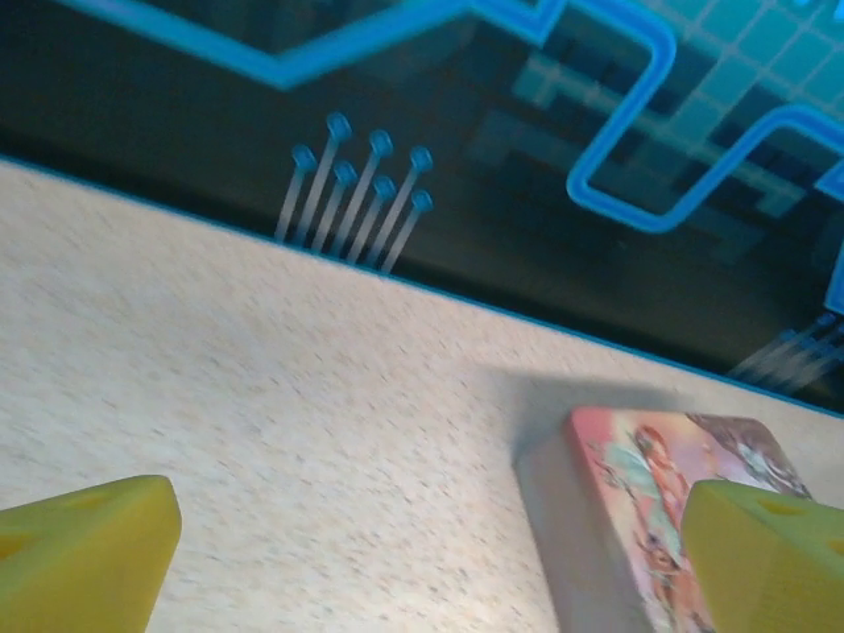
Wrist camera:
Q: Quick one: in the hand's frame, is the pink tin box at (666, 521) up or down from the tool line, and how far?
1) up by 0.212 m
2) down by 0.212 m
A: 2)
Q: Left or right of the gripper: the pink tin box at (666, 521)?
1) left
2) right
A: 2)
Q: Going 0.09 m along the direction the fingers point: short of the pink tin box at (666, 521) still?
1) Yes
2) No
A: 1)
